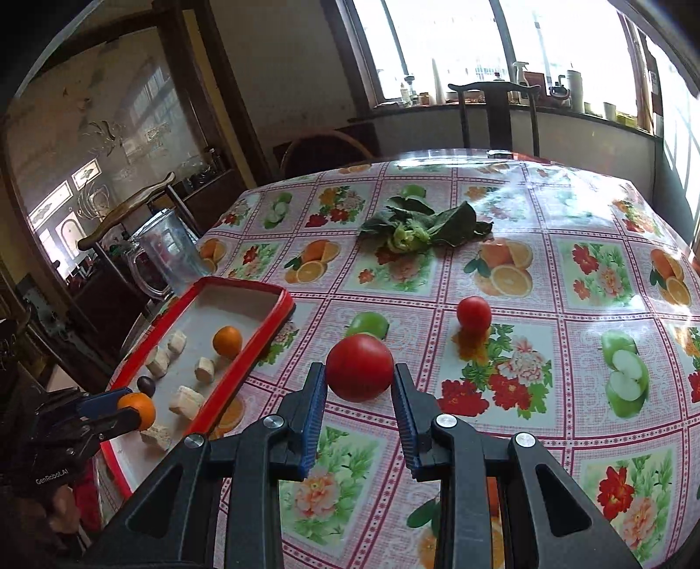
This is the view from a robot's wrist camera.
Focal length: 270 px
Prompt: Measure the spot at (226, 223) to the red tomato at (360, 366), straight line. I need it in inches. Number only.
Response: 19.6

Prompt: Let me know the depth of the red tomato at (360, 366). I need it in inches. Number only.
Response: 4.3

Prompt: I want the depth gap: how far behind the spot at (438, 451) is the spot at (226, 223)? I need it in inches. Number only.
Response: 16.4

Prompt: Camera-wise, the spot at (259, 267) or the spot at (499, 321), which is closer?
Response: spot at (499, 321)

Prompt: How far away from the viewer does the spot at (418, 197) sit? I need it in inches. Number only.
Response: 15.0

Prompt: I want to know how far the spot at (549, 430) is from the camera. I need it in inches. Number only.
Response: 5.5

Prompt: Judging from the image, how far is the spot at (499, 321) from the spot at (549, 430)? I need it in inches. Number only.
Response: 4.4

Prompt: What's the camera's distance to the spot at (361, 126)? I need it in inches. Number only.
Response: 54.6

